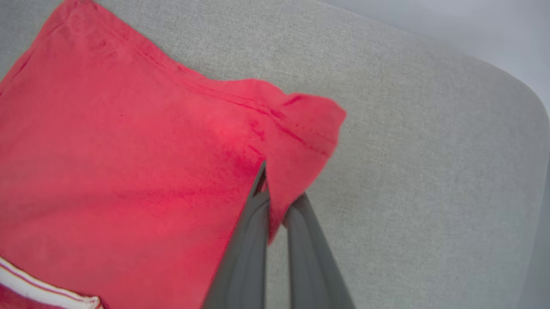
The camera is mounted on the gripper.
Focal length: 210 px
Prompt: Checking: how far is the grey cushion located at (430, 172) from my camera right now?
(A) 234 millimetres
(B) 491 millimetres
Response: A

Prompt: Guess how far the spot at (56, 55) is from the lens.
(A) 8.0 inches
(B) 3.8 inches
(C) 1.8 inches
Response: A

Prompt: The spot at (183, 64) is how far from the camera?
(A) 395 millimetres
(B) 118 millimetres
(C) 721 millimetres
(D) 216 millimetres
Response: D

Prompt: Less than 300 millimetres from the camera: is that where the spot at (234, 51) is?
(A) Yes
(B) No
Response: A

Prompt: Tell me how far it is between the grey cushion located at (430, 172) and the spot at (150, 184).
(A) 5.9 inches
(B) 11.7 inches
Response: B

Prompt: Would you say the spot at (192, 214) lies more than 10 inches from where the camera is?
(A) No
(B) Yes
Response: A

